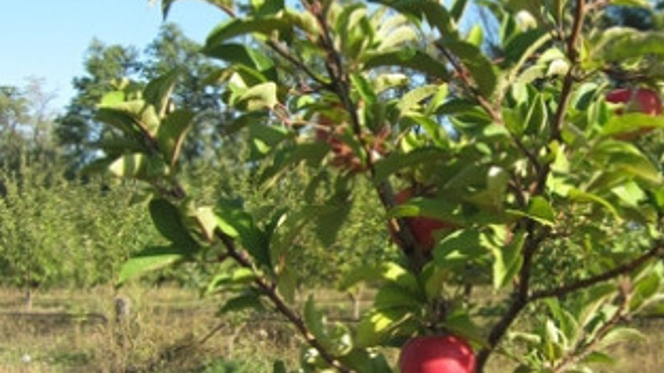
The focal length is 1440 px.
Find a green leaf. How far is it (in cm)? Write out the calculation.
Position in the image: (149, 263)
Edges: (119, 272), (183, 253)
Apparent size = √((183 − 119)² + (272 − 253)²) = 67 px
Actual size ≈ 5.9 cm
Distance = focal length × actual size / apparent size = 1440 × 5.9 / 67 = 126.8 cm
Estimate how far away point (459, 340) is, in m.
1.348
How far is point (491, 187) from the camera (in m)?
1.214
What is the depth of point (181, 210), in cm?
129.1
